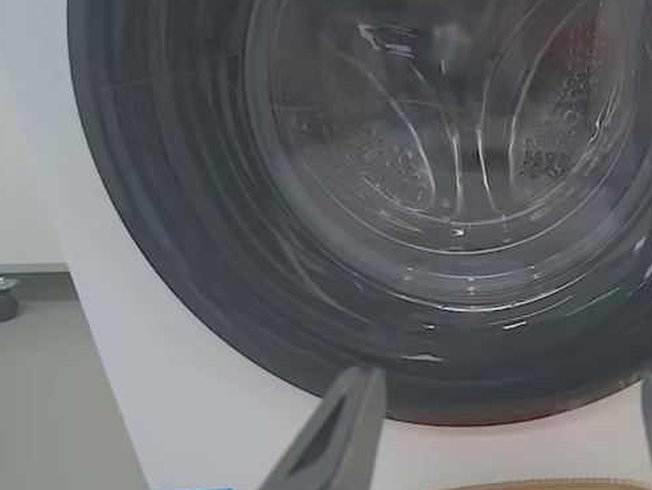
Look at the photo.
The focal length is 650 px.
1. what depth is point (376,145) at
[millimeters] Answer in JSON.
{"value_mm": 495}
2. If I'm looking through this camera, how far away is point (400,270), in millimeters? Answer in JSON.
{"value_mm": 516}
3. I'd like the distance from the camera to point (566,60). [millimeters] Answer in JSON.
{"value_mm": 442}
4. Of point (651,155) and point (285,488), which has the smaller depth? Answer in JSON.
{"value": "point (285,488)"}
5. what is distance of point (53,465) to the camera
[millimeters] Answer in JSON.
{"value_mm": 881}
